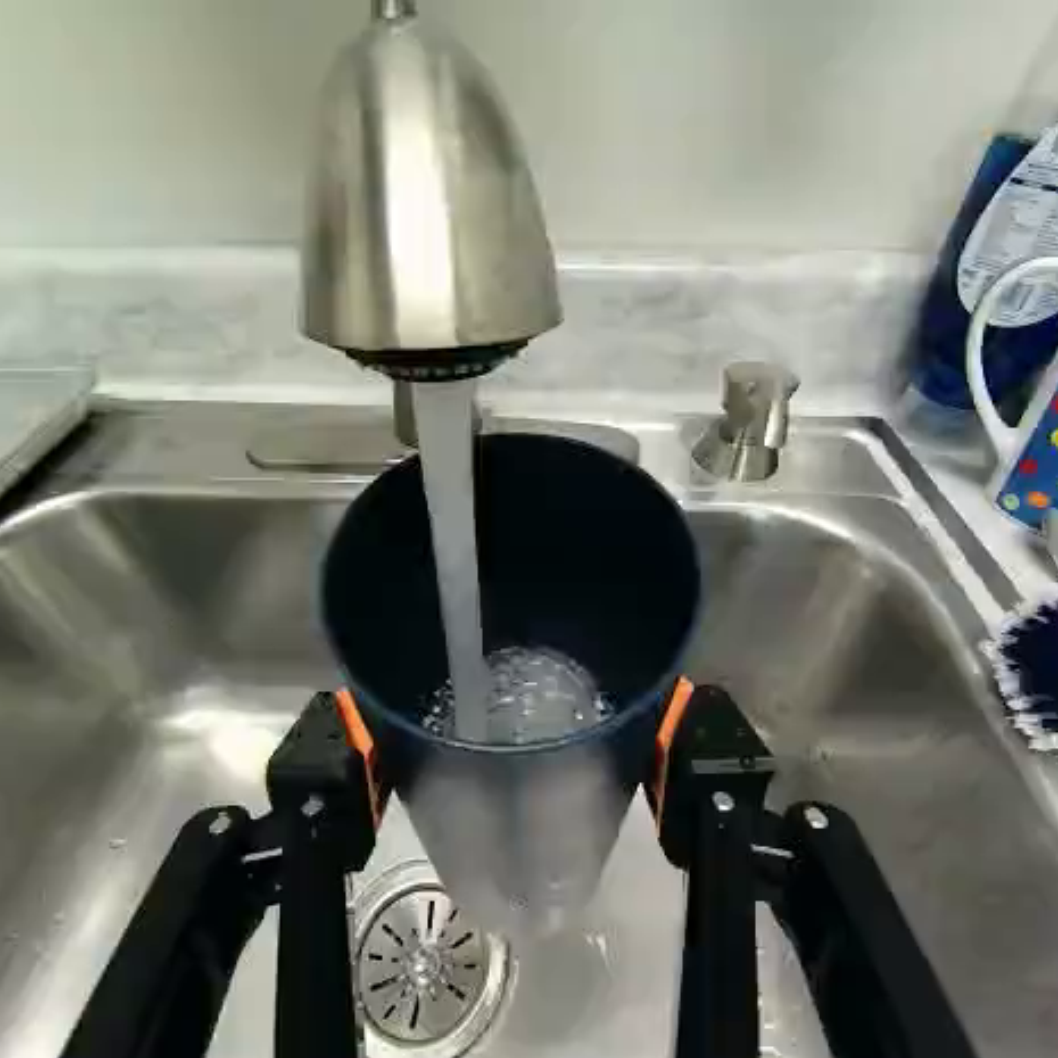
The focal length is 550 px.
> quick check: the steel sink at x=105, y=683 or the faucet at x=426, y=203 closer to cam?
faucet
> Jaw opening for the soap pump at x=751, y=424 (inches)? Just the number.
1.6
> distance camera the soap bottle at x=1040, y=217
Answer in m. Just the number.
0.278
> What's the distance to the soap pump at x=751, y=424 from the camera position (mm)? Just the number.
327
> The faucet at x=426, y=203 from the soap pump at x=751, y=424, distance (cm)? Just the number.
28.4
